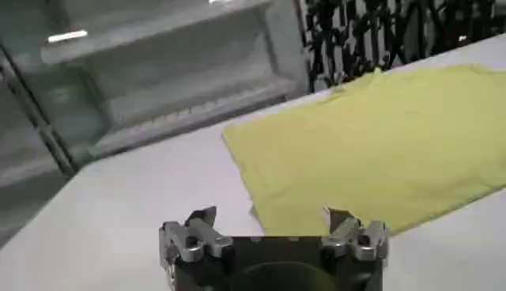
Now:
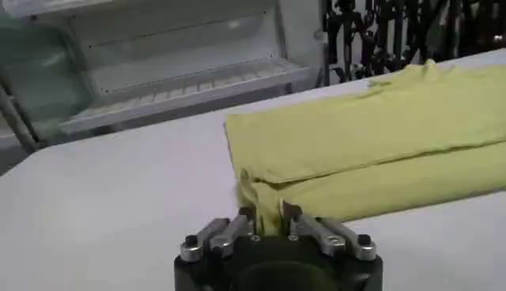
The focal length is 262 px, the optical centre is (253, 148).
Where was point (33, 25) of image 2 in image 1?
[62, 68]
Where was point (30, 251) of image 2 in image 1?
[105, 218]
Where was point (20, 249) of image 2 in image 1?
[98, 218]
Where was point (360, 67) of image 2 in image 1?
[343, 75]
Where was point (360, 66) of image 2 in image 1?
[343, 74]
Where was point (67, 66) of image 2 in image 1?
[89, 98]
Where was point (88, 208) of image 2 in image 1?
[135, 192]
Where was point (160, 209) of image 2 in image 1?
[185, 186]
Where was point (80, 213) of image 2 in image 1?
[131, 196]
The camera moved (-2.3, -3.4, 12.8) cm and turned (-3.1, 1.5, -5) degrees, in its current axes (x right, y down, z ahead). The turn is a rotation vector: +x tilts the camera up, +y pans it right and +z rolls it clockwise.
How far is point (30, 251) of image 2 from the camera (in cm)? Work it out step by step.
Same point in image 1: (105, 218)
Lens distortion: small
Corrected for the turn = (105, 218) rotated by (3.1, -1.5, 5) degrees = (93, 191)
Parallax in x = 93 - 30 = 63 px
Pixels from centre = 93 - 253 = -160 px
Depth = (focal length · move right - pixels from centre · move ahead) / parallax = (262 · (-2.3) - (-160) · 12.8) / 63 = (-602.6 - (-2048)) / 63 = 1445.4 / 63 = 22.9 cm
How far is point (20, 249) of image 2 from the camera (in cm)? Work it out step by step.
Same point in image 1: (98, 218)
Lens distortion: small
Corrected for the turn = (98, 218) rotated by (3.1, -1.5, 5) degrees = (86, 190)
Parallax in x = 86 - 20 = 66 px
Pixels from centre = 86 - 253 = -167 px
Depth = (focal length · move right - pixels from centre · move ahead) / parallax = (262 · (-2.3) - (-167) · 12.8) / 66 = (-602.6 - (-2137.6)) / 66 = 1535 / 66 = 23.3 cm
